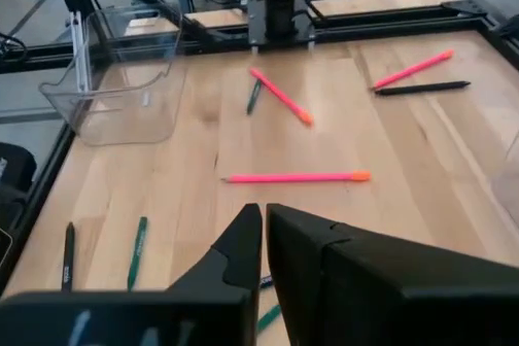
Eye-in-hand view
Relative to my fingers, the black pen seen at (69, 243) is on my left.
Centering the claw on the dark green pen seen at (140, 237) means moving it 12 centimetres left and 17 centimetres down.
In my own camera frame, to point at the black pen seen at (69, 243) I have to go down.
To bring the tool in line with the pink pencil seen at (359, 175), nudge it right.
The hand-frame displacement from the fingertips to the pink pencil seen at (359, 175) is 15 centimetres right, 11 centimetres down and 29 centimetres forward.
